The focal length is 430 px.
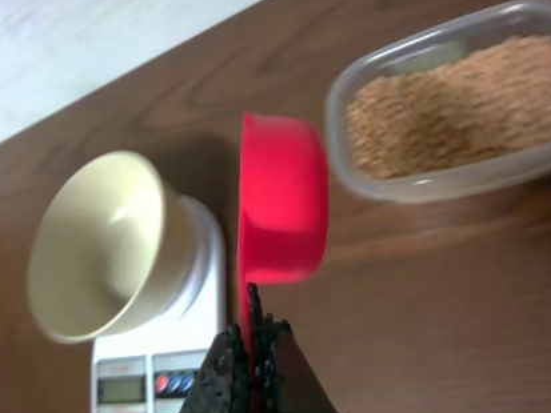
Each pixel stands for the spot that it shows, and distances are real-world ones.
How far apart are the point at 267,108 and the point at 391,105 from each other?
0.16 metres

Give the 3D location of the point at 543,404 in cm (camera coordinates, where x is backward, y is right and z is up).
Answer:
(-26.7, 15.9, -11.8)

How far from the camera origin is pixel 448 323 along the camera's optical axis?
1.004ft

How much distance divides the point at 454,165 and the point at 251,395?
25.5cm

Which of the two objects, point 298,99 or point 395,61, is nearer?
point 395,61

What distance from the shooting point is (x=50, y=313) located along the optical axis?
1.199 ft

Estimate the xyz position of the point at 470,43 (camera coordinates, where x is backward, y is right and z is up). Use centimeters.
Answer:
(-31.1, 13.5, 11.4)

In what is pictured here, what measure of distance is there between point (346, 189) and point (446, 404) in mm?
177

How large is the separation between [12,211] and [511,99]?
66.1cm

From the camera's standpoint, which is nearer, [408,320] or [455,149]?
[455,149]

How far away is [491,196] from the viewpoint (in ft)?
1.06

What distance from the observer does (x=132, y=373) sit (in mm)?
392

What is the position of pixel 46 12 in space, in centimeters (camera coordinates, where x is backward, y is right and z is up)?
(-50.6, -28.0, 23.7)

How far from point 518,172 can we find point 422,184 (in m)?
0.05

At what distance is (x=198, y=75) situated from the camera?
0.53 meters

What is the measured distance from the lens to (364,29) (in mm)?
434

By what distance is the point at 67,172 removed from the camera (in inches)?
23.57

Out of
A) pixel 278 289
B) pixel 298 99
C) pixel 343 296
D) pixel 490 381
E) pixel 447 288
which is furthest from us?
pixel 298 99

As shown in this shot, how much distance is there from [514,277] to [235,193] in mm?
249

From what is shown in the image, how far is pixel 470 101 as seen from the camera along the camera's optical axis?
30.3cm

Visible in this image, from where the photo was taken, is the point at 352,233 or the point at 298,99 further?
the point at 298,99

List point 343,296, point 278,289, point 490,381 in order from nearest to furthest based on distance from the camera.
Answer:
point 490,381, point 343,296, point 278,289

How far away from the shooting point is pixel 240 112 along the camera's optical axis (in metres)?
0.47
